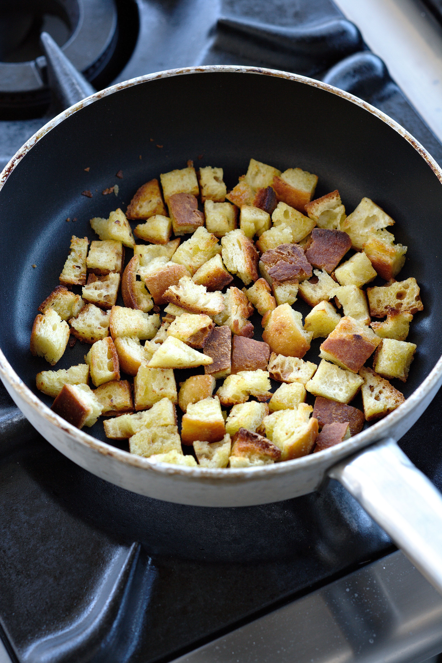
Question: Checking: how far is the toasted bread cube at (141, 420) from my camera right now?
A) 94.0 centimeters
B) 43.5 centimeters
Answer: B

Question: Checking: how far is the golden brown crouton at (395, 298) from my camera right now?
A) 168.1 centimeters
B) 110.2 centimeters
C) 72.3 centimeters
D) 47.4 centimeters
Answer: D

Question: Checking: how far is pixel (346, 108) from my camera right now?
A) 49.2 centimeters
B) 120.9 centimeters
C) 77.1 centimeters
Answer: A

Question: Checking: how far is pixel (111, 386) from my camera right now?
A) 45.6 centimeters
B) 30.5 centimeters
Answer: A

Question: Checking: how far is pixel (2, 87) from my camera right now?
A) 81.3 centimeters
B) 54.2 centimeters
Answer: B

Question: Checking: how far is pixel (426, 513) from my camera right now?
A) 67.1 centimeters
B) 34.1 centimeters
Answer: B

